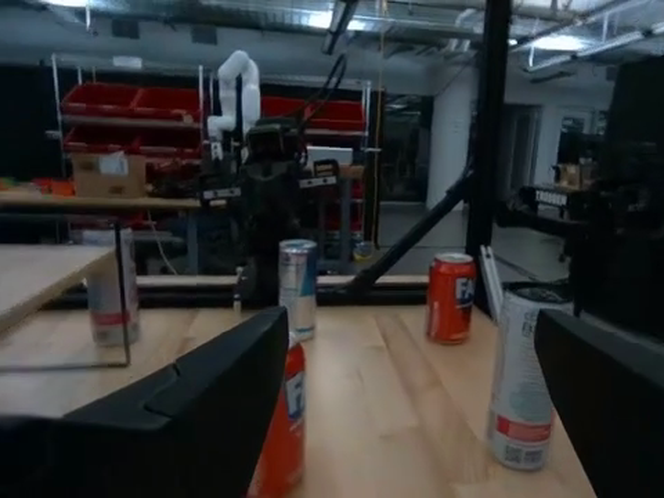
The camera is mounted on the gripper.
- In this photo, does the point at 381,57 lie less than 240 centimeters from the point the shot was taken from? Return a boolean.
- false
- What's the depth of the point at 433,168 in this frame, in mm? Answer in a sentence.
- Measured from the camera, the point at 433,168 is 4704 millimeters away.
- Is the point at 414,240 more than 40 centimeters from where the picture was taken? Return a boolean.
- true
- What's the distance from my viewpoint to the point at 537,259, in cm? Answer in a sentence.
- The camera is separated from the point at 537,259 by 310.6 centimeters.
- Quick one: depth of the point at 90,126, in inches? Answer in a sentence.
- The point at 90,126 sits 142.5 inches from the camera.
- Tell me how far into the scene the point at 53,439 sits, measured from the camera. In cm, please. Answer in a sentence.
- The camera sees the point at 53,439 at a depth of 4.1 centimeters.
